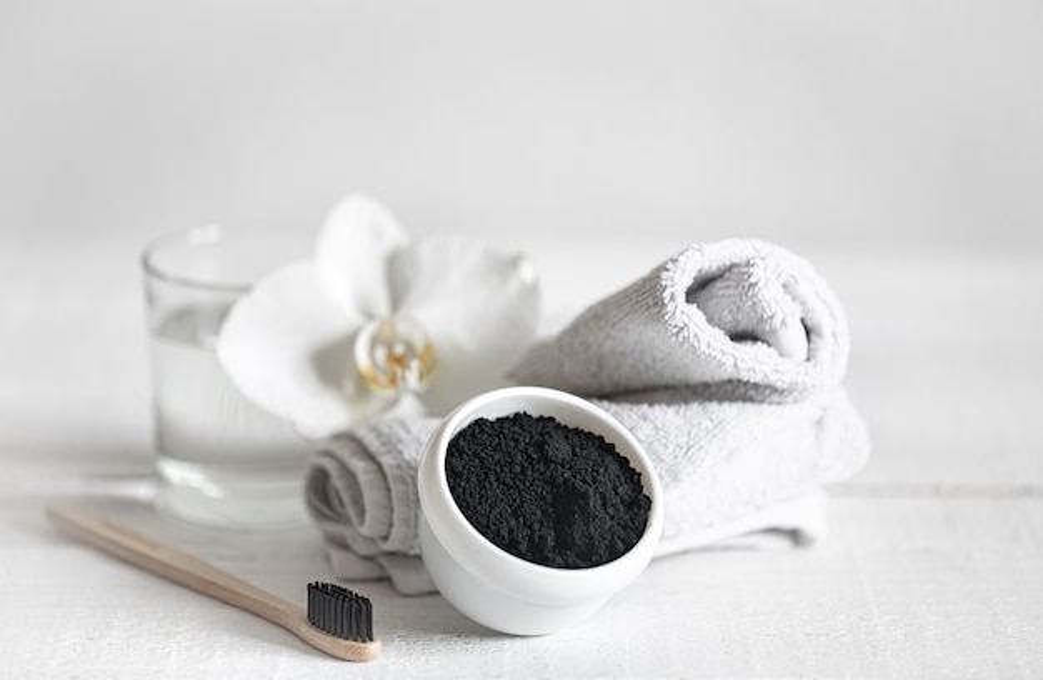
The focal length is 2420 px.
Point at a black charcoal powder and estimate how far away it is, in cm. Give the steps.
Position in the image: (547, 490)
Endpoints: (447, 450), (643, 530)
Size in pixels = √((643 - 447)² + (530 - 450)²) = 212 px
Real size ≈ 5.6 cm
Depth = focal length × real size / size in pixels = 2420 × 5.6 / 212 = 63.9 cm
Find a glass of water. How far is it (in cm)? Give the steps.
Position in the image: (202, 397)
Endpoints: (199, 227), (232, 524)
Size in pixels = √((232 - 199)² + (524 - 227)²) = 299 px
Real size ≈ 9.0 cm
Depth = focal length × real size / size in pixels = 2420 × 9.0 / 299 = 72.8 cm
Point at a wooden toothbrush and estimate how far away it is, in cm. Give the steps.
Position in the image: (314, 627)
Endpoints: (47, 514), (377, 640)
Size in pixels = √((377 - 47)² + (640 - 514)²) = 353 px
Real size ≈ 9.7 cm
Depth = focal length × real size / size in pixels = 2420 × 9.7 / 353 = 66.5 cm
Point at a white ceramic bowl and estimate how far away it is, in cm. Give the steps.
Position in the image: (505, 572)
Endpoints: (514, 634), (537, 387)
Size in pixels = √((537 - 514)² + (634 - 387)²) = 248 px
Real size ≈ 6.5 cm
Depth = focal length × real size / size in pixels = 2420 × 6.5 / 248 = 63.4 cm
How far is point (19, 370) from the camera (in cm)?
86.3
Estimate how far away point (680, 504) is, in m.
0.682
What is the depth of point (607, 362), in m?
0.698
